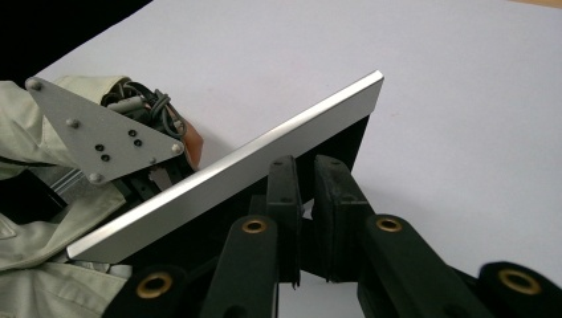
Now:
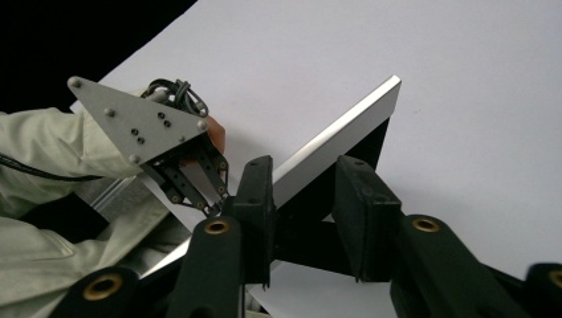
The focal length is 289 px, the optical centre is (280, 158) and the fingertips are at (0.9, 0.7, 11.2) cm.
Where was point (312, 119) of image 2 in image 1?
[289, 114]
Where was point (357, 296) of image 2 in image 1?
[325, 296]
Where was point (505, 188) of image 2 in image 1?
[472, 197]
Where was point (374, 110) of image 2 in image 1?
[352, 104]
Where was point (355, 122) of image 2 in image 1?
[329, 113]
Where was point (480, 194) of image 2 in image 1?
[448, 200]
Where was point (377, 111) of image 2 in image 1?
[355, 106]
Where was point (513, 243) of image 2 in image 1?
[475, 248]
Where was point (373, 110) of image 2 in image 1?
[350, 103]
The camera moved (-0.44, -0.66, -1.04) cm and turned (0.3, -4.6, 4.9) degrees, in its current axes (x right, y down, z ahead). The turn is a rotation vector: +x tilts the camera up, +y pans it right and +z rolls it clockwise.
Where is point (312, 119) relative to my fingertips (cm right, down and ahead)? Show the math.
Match in image 1: (289, 114)
Lens distortion: small
Without the rotation = (289, 114) rotated by (-0.3, 4.6, -4.9) degrees = (309, 114)
Shift in y = 114 - 119 = -5 px, too small to triangulate
Estimated depth ≈ 36.1 cm
Right of the camera = (x - centre x) * depth / focal length = (312 - 280) * 36.1 / 289 = 4.0 cm
Down from the camera = (y - centre y) * depth / focal length = (119 - 158) * 36.1 / 289 = -4.9 cm
From the fingertips = (right, down, depth) - fingertips = (4.0, -4.9, 36.1) - (0.9, 0.7, 11.2) = (3.1, -5.6, 24.9) cm
Between the fingers? no
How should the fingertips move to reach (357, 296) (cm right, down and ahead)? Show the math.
Match in image 1: (325, 296)
Lens distortion: small
Without the rotation = (325, 296) rotated by (-0.3, 4.6, -4.9) degrees = (361, 295)
Shift in x = 361 - 357 = 4 px, too small to triangulate
Estimated depth ≈ 24.1 cm
Right of the camera = (x - centre x) * depth / focal length = (357 - 280) * 24.1 / 289 = 6.4 cm
Down from the camera = (y - centre y) * depth / focal length = (296 - 158) * 24.1 / 289 = 11.5 cm
From the fingertips = (right, down, depth) - fingertips = (6.4, 11.5, 24.1) - (0.9, 0.7, 11.2) = (5.5, 10.8, 12.9) cm
Between the fingers? no
